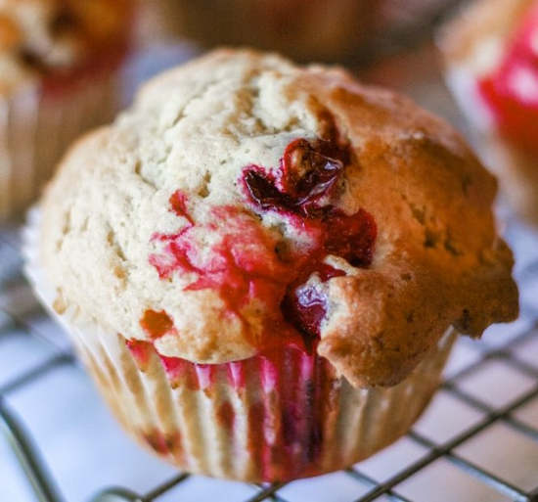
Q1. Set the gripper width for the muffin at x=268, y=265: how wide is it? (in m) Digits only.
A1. 0.073

